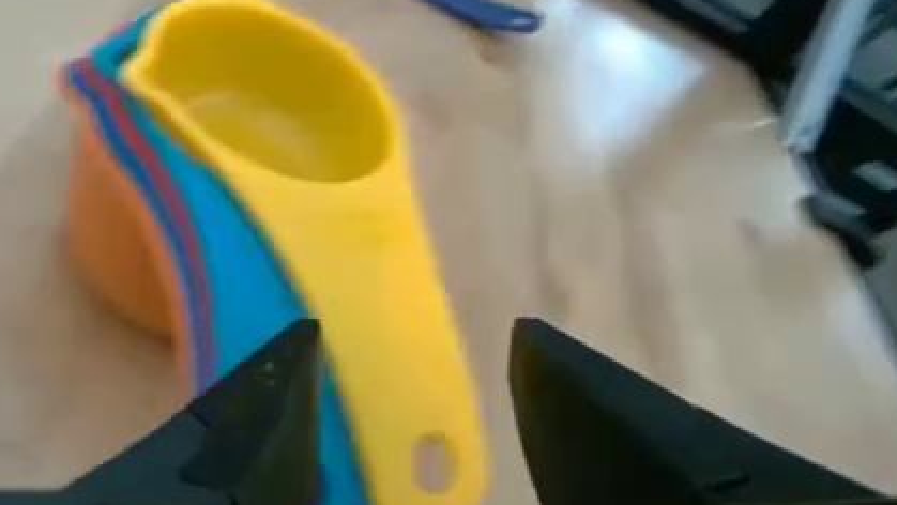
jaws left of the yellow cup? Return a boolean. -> False
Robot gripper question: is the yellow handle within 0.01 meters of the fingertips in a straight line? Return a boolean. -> False
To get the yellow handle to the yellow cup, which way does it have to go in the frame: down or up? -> up
